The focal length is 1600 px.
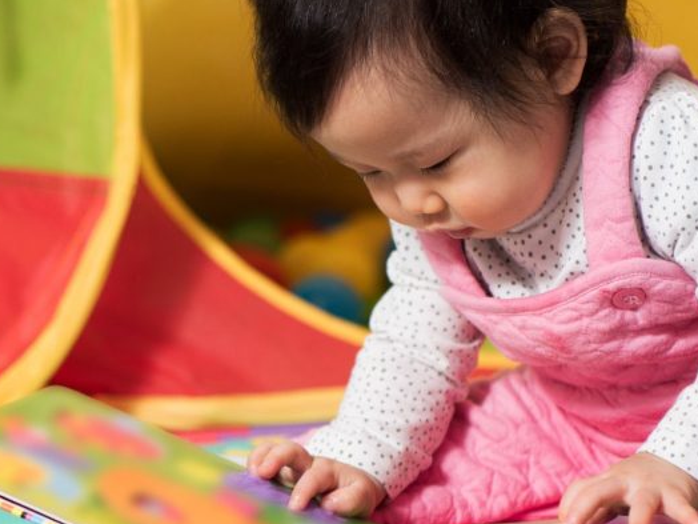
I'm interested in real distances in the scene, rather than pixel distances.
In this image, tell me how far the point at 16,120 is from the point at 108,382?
302 mm

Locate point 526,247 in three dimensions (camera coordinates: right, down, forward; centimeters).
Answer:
(13, -1, 116)

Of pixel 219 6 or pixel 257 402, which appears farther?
pixel 219 6

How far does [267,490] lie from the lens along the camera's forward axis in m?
1.11

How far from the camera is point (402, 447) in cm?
118

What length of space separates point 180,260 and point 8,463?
0.72 metres

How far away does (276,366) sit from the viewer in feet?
5.56

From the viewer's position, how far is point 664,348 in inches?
45.3

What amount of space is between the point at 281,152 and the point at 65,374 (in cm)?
64

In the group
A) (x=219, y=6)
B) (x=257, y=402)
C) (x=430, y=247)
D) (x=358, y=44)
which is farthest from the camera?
(x=219, y=6)

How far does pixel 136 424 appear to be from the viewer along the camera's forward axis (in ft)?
3.79

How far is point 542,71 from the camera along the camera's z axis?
3.52 feet

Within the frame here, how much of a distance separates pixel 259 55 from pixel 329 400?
2.07 ft

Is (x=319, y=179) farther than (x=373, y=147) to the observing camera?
Yes

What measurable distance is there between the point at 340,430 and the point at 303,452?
5 cm

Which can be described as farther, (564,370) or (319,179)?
(319,179)

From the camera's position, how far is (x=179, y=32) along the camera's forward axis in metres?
2.02

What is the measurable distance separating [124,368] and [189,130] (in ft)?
1.69

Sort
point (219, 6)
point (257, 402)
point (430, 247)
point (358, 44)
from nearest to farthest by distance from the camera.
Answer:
point (358, 44) < point (430, 247) < point (257, 402) < point (219, 6)

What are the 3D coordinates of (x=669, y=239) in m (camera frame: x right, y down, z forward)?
(0.21, -0.01, 1.08)

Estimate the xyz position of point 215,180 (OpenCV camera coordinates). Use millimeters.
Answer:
(-191, -116, 2287)

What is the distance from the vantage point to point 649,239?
43.6 inches

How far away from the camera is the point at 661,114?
1095 mm
